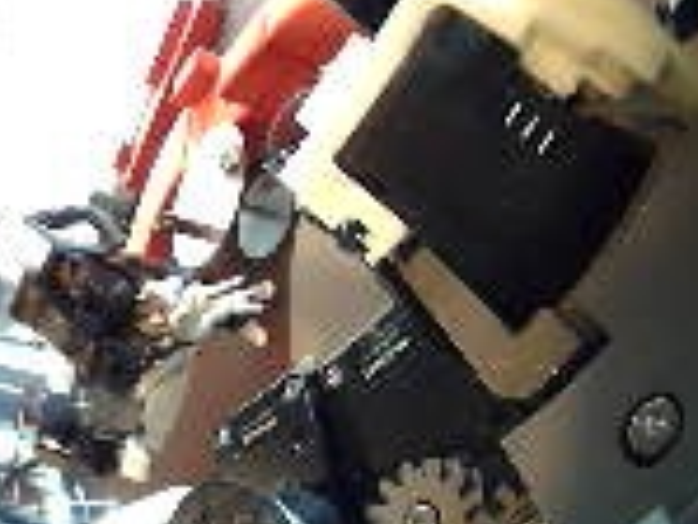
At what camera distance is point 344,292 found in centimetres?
67.2

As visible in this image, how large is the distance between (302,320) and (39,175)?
203.34 inches

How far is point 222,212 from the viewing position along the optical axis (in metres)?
1.769

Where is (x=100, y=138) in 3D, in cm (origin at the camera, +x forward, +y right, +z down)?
(400.4, -350.3, -170.2)

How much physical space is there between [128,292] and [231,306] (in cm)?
11.3

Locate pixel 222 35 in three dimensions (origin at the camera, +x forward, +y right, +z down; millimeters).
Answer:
(4128, -1589, -3212)

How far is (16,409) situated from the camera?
3.215m

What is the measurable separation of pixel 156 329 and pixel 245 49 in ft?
5.754

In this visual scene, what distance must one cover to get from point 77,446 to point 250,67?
5.868 ft

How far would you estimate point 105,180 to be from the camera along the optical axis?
437.2 cm

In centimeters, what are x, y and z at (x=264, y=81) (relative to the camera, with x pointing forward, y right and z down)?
(166.8, -39.0, -93.3)

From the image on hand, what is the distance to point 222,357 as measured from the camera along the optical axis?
2.415 meters

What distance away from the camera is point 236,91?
171.5 centimetres

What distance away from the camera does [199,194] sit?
6.522 feet

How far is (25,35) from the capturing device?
245.2cm

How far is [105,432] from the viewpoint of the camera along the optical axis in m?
0.242
